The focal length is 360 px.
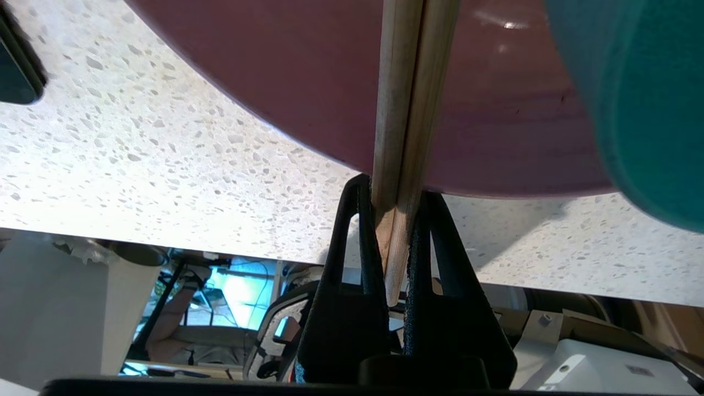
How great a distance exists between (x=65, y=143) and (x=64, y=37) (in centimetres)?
5.1

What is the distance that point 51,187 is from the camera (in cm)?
16.3

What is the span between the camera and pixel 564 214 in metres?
0.174

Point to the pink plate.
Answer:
(308, 72)

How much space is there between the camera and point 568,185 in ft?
0.367

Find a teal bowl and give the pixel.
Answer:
(649,98)

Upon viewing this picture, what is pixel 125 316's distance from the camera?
5.564ft

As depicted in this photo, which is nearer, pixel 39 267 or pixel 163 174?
pixel 163 174

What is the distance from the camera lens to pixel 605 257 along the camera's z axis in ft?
0.675

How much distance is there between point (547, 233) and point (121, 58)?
19.8 centimetres

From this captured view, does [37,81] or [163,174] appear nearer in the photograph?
[37,81]

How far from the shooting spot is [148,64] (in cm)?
11.4

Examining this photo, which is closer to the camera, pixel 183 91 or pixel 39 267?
pixel 183 91

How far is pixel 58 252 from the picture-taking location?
1.692 metres

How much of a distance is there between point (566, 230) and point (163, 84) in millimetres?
193

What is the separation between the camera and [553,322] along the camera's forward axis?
42.7 centimetres

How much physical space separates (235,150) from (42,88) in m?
0.064

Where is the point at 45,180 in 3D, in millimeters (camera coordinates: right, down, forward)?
(-139, -10, 159)

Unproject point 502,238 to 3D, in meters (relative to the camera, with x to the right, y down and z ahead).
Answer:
(0.078, 0.019, 0.190)
